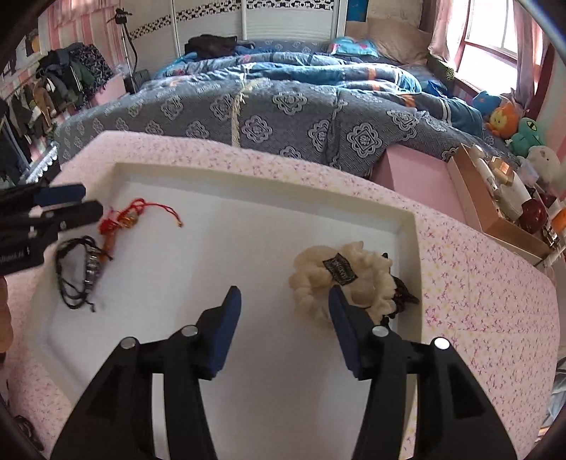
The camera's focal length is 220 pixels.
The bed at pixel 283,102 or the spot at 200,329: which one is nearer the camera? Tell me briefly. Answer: The spot at 200,329 is closer.
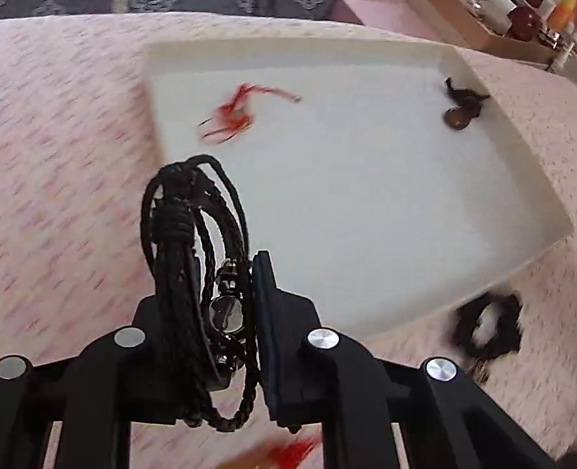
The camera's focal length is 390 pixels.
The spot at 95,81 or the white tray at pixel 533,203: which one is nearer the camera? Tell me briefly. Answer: The spot at 95,81 is closer.
